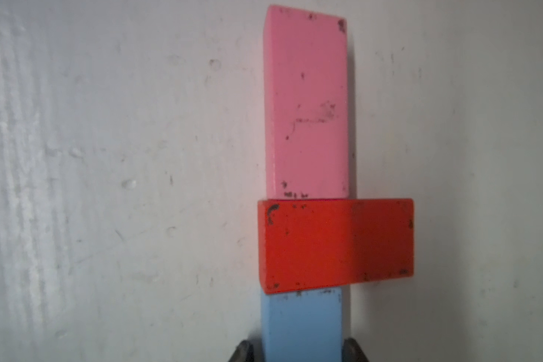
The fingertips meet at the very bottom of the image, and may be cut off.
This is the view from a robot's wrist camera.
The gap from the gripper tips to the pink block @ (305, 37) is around 10.5 centimetres.
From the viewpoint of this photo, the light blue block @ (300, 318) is 8.8 centimetres away.
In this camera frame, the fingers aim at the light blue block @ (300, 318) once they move up.
